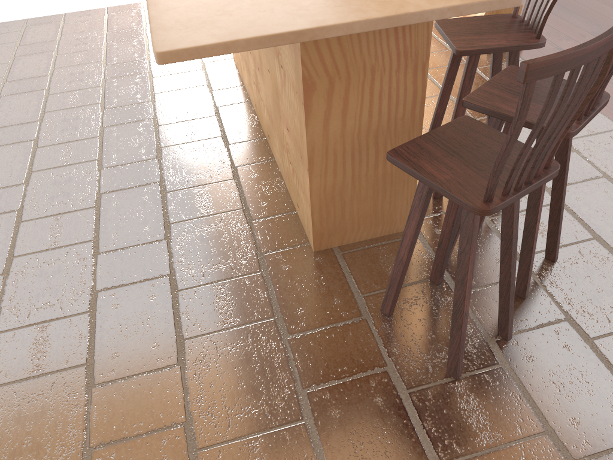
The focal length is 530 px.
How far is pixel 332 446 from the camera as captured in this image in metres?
1.92

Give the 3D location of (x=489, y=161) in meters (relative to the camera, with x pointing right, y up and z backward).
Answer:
(0.59, 0.22, -1.72)

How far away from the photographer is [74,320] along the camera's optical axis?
7.98 ft

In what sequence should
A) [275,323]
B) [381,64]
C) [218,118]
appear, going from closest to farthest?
1. [381,64]
2. [275,323]
3. [218,118]

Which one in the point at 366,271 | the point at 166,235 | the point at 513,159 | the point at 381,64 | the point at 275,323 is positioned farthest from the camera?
the point at 166,235

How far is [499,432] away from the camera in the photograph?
1.92 meters

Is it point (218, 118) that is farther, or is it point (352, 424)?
point (218, 118)

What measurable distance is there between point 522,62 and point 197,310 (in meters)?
1.75

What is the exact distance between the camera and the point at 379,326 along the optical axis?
2.31 metres

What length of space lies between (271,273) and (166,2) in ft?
4.22

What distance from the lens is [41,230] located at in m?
2.94

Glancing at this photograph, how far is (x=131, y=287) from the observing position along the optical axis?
257cm

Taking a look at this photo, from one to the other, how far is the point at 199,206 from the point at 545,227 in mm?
1862

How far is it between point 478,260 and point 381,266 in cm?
47

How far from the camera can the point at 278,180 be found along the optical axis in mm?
3164

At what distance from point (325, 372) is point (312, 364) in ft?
0.22

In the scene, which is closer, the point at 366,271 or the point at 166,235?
the point at 366,271

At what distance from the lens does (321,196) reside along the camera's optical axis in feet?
8.11

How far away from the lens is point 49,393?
2149 mm

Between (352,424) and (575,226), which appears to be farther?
(575,226)

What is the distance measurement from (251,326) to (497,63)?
182 centimetres

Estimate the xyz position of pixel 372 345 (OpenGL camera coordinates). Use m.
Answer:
(0.28, -0.49, -2.24)

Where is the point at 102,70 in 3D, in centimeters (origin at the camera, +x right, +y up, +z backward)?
(-173, 135, -450)
